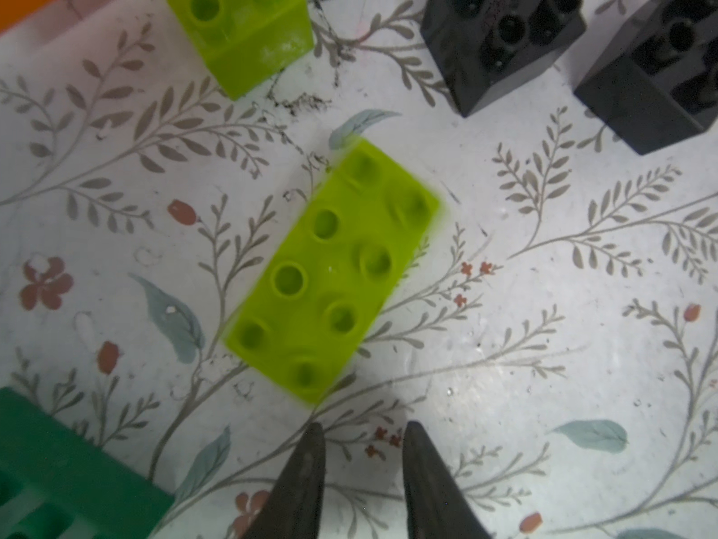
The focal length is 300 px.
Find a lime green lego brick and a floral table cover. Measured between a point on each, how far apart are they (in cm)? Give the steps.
Lime green lego brick: pixel (297, 328), depth ≈ 9.1 cm
Floral table cover: pixel (593, 337), depth ≈ 10.1 cm
Gap across the image ≈ 9.7 cm
Depth gap = 10.1 - 9.1 = 1.0 cm
Straight-line distance = sqrt(gap across the image^2 + depth gap^2) = sqrt(9.7^2 + 1.0^2) = 9.8 cm
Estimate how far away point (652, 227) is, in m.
0.10
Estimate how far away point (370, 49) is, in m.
0.10
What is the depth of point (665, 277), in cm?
10.1
